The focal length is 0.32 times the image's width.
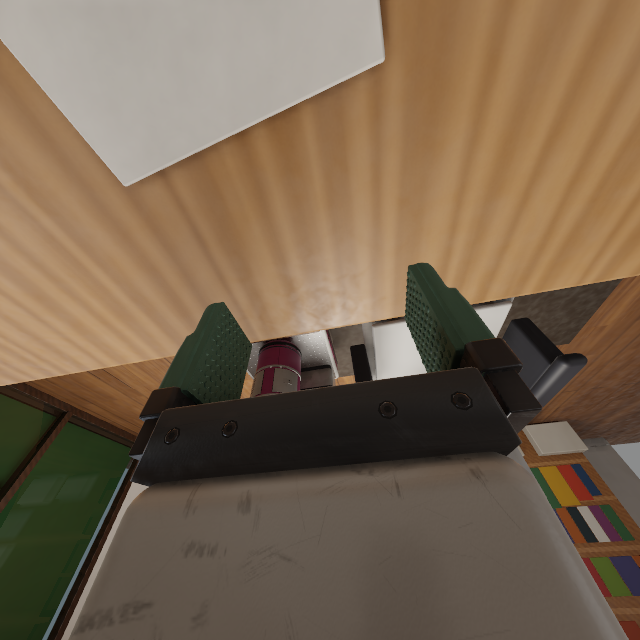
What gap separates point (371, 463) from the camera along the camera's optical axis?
2.14 inches

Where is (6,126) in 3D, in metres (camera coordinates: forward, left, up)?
(0.239, 0.320, 0.197)

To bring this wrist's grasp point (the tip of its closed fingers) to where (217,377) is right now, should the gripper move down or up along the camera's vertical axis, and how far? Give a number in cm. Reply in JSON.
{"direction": "down", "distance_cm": 3.2}

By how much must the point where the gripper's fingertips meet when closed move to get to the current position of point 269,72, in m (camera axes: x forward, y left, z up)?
(0.078, 0.045, 0.216)

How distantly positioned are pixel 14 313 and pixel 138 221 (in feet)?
1.095

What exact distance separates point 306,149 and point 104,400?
109.74 inches

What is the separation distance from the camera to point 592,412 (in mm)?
2638

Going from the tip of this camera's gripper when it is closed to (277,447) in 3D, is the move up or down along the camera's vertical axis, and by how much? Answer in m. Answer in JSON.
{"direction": "down", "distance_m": 0.037}

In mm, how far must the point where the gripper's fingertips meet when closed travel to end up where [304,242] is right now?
232

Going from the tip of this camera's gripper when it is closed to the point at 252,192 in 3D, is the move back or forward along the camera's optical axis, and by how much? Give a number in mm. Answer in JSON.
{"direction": "forward", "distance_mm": 158}

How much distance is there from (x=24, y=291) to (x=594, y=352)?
3010mm

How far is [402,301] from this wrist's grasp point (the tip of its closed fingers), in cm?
32.7

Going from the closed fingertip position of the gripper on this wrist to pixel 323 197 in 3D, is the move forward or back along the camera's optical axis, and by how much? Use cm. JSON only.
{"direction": "forward", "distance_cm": 16.4}

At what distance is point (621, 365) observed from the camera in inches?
77.64

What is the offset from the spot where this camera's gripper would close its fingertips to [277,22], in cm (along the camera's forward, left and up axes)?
(5.9, 3.4, 23.6)

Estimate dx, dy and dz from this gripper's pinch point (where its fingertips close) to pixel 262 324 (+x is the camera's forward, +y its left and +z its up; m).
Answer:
(0.318, 0.110, -0.014)

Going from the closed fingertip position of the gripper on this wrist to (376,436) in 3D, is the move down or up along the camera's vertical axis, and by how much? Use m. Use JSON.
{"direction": "down", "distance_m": 0.033}

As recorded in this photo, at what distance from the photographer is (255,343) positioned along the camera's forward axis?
123.4 cm

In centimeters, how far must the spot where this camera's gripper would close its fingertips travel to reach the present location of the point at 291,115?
23.4

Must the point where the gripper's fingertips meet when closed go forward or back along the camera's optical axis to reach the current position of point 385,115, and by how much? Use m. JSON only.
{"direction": "forward", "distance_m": 0.112}
